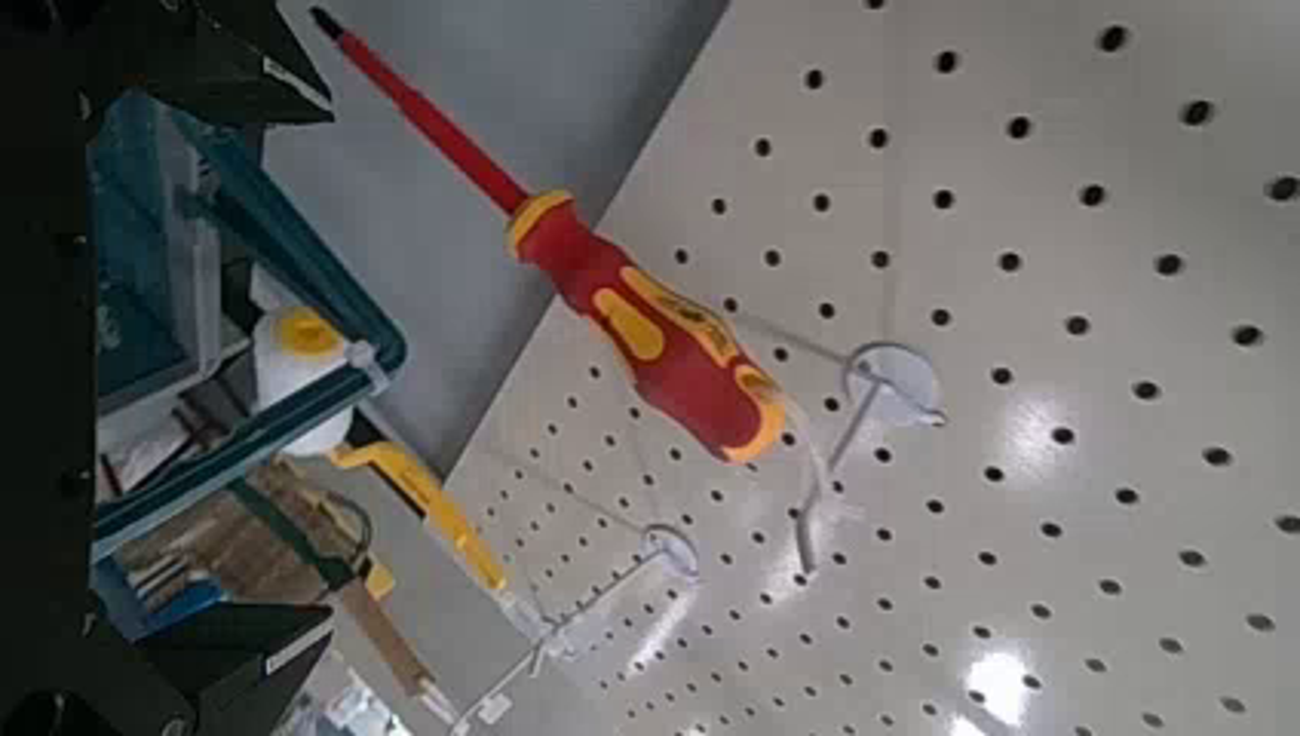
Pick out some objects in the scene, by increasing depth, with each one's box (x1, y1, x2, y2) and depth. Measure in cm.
1. red yellow screwdriver: [310, 6, 785, 463]; 18.5 cm
2. teal plastic bin: [92, 110, 408, 561]; 23.4 cm
3. white pegboard hook: [788, 343, 947, 573]; 24.8 cm
4. white pegboard hook: [448, 524, 699, 736]; 36.6 cm

